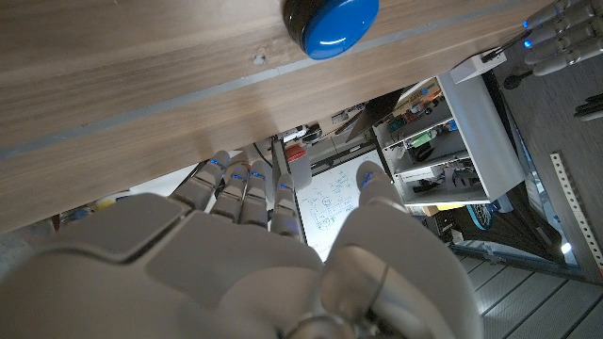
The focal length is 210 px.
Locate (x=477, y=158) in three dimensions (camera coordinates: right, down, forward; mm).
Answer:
(1174, -96, 1363)

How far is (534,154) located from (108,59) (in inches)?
81.59

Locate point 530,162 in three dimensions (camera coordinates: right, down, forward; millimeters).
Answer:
(1555, -75, 1390)

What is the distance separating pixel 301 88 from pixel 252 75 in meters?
0.111

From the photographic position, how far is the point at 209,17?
0.525 feet

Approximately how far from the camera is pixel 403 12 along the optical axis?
10.28 inches

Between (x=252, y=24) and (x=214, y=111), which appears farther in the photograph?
(x=214, y=111)

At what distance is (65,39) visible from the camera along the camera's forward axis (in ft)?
0.436

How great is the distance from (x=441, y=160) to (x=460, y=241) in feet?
2.857

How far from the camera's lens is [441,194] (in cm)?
184.2

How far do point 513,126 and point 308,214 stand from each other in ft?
5.270

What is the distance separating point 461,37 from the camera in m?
0.428

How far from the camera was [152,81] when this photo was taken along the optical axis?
0.641 ft

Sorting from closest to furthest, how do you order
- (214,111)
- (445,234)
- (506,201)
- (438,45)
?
1. (214,111)
2. (438,45)
3. (506,201)
4. (445,234)

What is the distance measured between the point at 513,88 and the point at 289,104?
1.761 meters

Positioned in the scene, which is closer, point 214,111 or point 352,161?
point 214,111

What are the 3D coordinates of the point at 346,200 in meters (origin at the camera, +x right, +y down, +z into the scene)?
(0.471, 0.227, 2.012)

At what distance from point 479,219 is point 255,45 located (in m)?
2.262

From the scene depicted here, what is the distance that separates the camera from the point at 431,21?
1.027ft

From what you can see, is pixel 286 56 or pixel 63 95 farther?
pixel 286 56

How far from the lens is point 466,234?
1973 mm

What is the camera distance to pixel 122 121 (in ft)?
0.759

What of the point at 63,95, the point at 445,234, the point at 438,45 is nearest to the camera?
the point at 63,95
